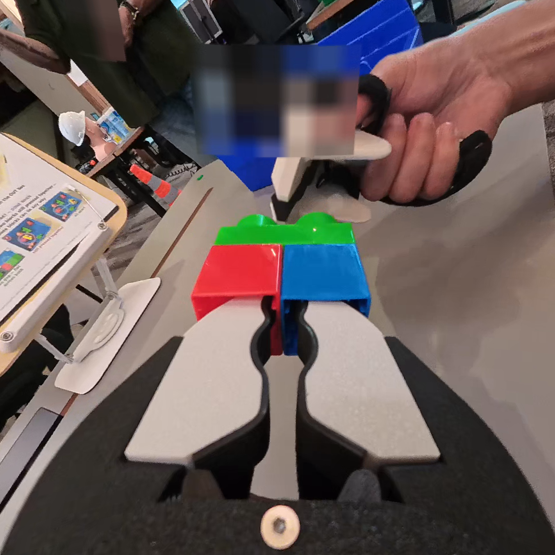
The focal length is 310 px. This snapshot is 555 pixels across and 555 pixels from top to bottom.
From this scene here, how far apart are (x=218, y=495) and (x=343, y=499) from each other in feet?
0.073

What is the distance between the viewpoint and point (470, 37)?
0.209m

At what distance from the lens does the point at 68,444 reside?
63mm

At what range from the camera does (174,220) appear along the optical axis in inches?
29.93

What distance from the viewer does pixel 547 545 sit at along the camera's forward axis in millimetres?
45

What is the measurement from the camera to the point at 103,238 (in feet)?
1.570

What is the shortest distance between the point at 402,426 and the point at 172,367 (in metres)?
0.059

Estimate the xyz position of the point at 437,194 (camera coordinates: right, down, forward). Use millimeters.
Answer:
(106, -53, 212)

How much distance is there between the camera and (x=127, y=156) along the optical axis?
9.133 ft

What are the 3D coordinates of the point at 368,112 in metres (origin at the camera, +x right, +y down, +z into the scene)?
(0.055, -0.096, 0.196)

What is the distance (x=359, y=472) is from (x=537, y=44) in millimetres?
272

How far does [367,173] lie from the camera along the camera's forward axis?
216 mm

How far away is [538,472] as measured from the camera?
0.143 m

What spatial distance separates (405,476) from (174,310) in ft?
1.496

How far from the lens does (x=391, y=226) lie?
322 millimetres

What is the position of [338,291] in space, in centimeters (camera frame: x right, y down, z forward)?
(2.2, 0.6, 11.1)
